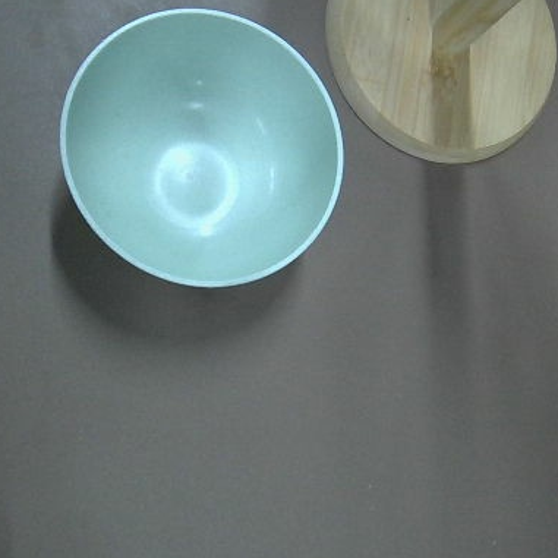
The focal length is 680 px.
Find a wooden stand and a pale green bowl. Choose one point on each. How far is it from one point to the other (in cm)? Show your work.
Wooden stand: at (443, 46), depth ≈ 39.5 cm
Pale green bowl: at (202, 153), depth ≈ 36.3 cm
Difference across the image ≈ 15.5 cm
Depth difference = 39.5 - 36.3 = 3.2 cm
Total distance = √(difference across the image² + depth difference²) = √(15.5² + 3.2²) = 15.8 cm
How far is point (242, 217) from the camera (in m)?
0.359
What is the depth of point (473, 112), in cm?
40.2
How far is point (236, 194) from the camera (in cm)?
36.3
